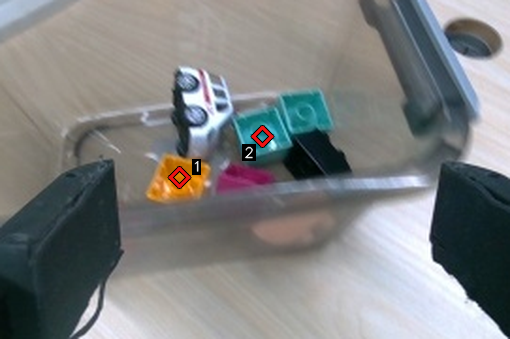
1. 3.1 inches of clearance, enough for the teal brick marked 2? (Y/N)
Y
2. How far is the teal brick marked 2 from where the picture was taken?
11.2 inches
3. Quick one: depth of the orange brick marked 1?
10.5 inches
